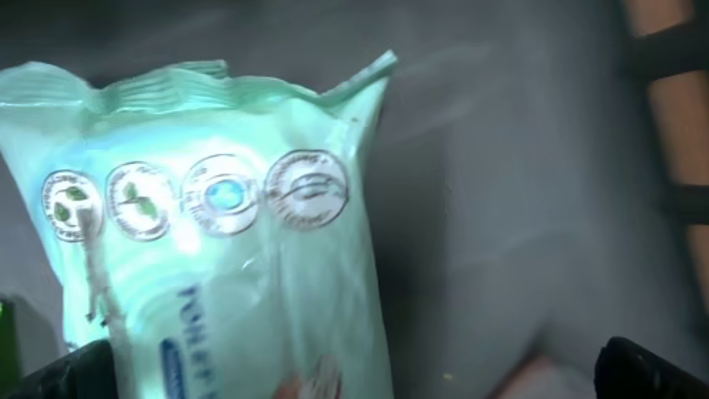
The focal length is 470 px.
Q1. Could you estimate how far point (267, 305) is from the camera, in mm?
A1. 85 millimetres

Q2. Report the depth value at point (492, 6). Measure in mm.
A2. 117 millimetres

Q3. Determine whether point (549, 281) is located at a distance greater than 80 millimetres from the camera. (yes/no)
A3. yes

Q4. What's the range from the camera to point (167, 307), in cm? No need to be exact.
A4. 8 centimetres

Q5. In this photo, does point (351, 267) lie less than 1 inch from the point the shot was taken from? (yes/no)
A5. no

